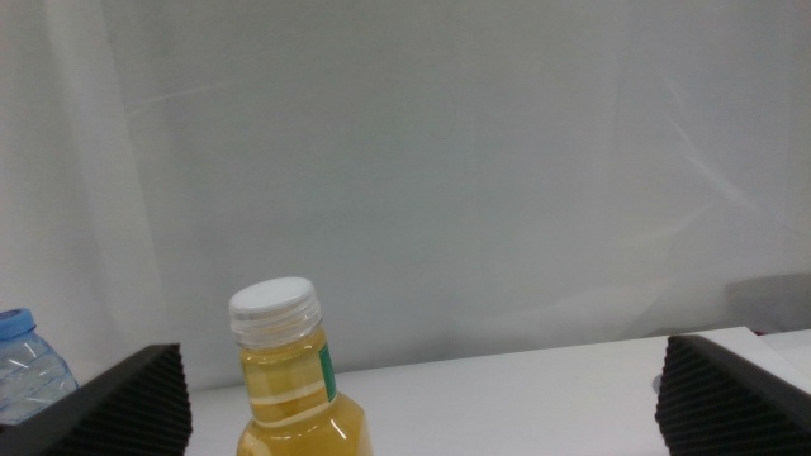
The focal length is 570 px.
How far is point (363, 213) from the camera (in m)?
0.564
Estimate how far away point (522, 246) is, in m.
0.579
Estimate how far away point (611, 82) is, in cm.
53.4
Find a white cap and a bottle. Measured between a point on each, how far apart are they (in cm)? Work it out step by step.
White cap: at (274, 308), depth ≈ 23.9 cm
Bottle: at (308, 423), depth ≈ 24.8 cm
Offset across the image ≈ 5.3 cm
Depth offset = 24.8 - 23.9 = 0.9 cm
Straight-line distance = √(offset across the image² + depth offset²) = √(5.3² + 0.9²) = 5.4 cm
